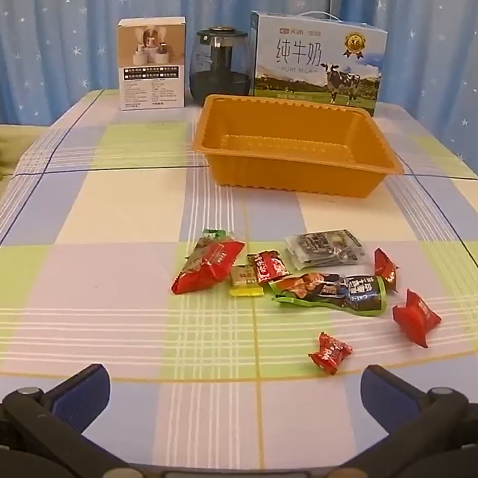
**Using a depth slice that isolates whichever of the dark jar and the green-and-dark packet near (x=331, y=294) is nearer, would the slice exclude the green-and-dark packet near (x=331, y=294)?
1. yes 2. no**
2

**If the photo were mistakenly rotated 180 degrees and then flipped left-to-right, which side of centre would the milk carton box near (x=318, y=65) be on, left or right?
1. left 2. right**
2

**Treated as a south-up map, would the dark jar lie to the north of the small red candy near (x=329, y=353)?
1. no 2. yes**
1

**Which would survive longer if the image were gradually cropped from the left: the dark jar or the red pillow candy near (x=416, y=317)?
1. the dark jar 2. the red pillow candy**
2

